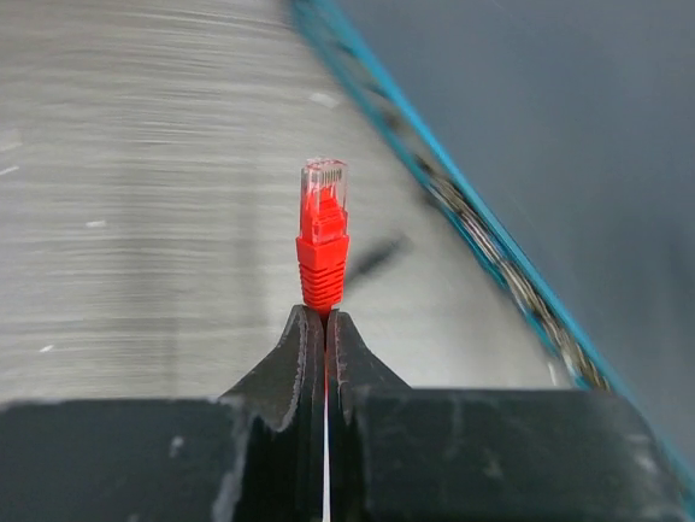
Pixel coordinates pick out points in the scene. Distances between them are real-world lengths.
Distance between the point at (423, 498) and the point at (516, 159) please
A rough figure will do.
291 millimetres.

The point at (423, 498) and the point at (183, 74): which of them is farther from the lens?
The point at (183, 74).

The point at (336, 370) from the point at (137, 25), distance? A rough figure will do.
286 millimetres.

